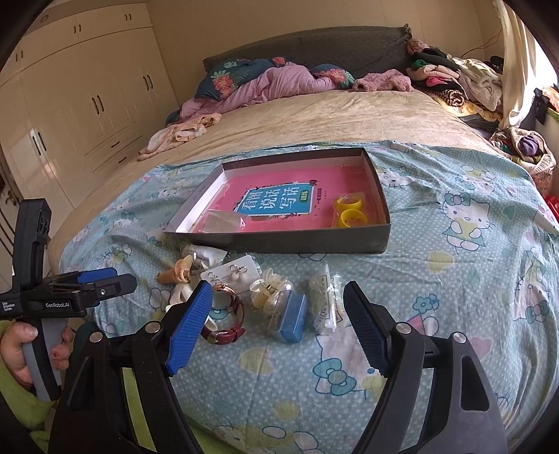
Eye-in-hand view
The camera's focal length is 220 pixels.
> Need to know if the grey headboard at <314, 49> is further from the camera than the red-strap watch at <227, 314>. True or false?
true
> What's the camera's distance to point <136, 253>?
approx. 32.7 cm
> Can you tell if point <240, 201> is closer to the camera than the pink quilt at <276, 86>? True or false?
true
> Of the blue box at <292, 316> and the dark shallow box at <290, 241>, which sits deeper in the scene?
the dark shallow box
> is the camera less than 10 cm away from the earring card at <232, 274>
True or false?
false
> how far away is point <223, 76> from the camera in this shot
approx. 116.8 cm
